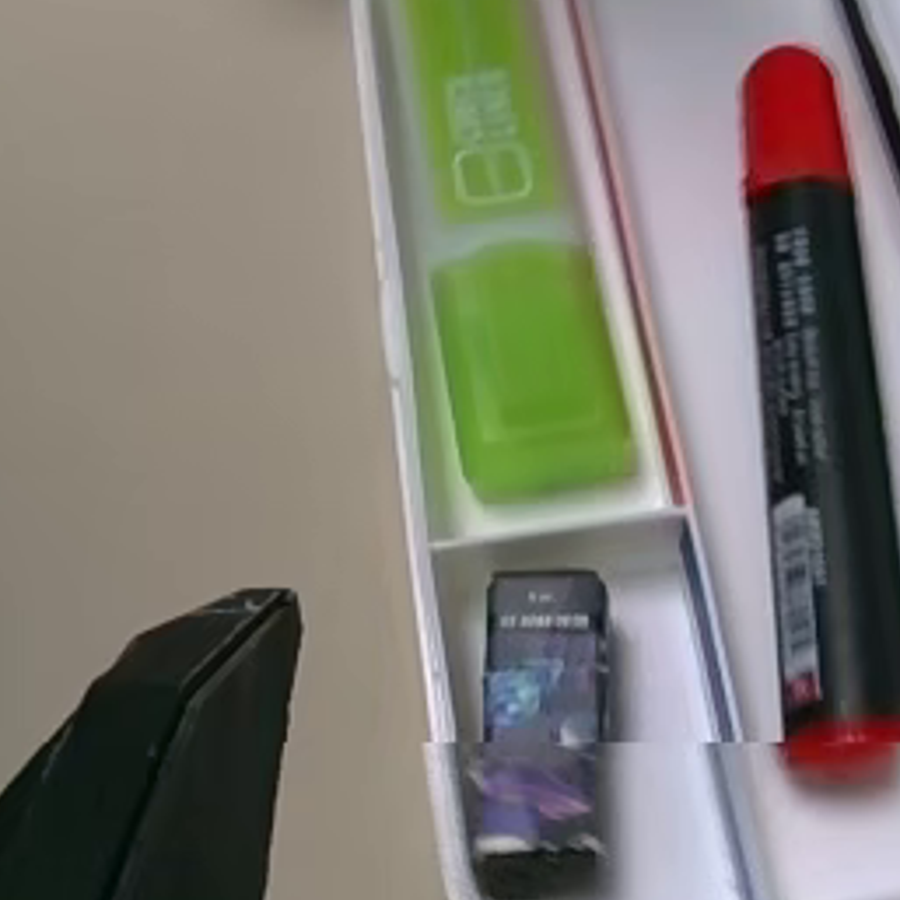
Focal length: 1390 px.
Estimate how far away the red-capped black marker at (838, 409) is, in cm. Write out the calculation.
Actual span ≈ 1.6 cm
Endpoints: (766, 415), (882, 406)
Apparent span = √((882 - 766)² + (415 - 406)²) = 116 px
Depth = focal length × actual span / apparent span = 1390 × 1.6 / 116 = 19.2 cm
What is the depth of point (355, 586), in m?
0.201
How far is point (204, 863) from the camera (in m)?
0.101
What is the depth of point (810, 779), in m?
0.184
